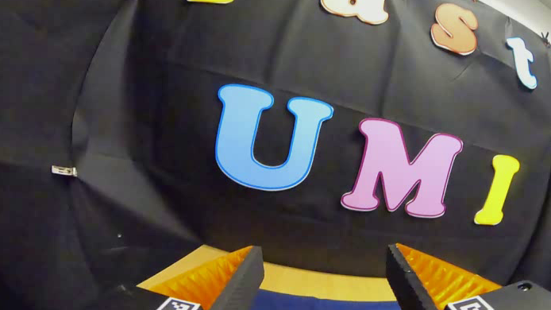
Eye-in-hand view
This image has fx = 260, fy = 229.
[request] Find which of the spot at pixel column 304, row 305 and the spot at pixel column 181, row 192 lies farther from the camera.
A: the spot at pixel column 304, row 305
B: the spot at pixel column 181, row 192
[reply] B
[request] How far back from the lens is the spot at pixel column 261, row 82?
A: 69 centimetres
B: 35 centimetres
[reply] A
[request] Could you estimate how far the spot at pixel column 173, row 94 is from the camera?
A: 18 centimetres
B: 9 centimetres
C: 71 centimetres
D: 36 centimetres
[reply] C
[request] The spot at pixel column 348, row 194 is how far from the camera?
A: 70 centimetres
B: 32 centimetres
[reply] A
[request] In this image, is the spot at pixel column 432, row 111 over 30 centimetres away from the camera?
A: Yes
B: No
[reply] A
